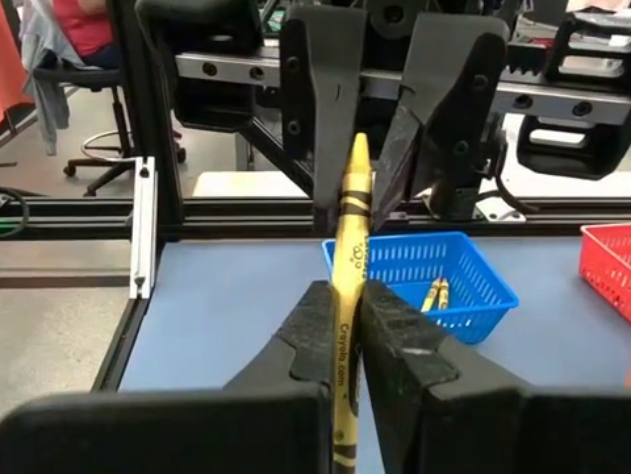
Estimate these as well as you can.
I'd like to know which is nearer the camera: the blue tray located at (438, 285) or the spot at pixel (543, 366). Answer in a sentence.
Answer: Of the two, the blue tray located at (438, 285) and the spot at pixel (543, 366), the one nearest the camera is the spot at pixel (543, 366).
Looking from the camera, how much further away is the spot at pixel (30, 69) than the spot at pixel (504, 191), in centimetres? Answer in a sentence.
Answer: The distance from the camera to the spot at pixel (30, 69) exceeds that to the spot at pixel (504, 191) by 135.0cm.
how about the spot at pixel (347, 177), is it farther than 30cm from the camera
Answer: no
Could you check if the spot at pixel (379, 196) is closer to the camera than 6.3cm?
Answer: no
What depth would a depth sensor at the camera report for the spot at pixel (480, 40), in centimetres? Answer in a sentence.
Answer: The photo places the spot at pixel (480, 40) at a depth of 13.7cm.
